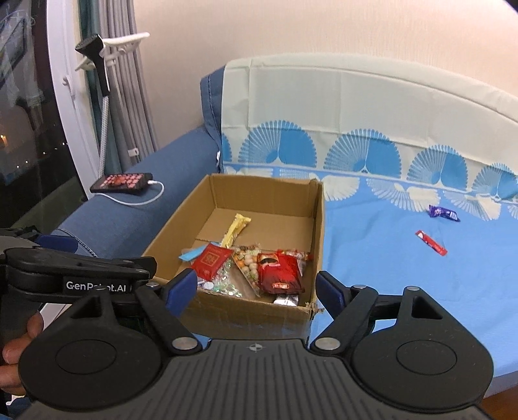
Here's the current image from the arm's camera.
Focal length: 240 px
On the horizontal interval spanning the centers of the purple candy at <444, 213> and the yellow bar, which end, right or left, is the yellow bar at?
=> left
Would shifting the red packet at <210, 261> a little to the right in the picture bring it closer to the purple candy at <444, 213> there?
=> yes
